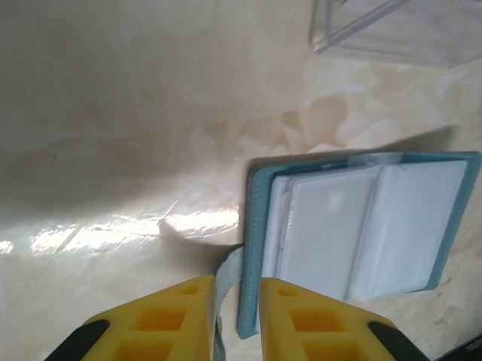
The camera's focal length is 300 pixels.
Gripper fingertips — closer to the card holder at [339, 226] or the thin grey card at [227, 266]? thin grey card
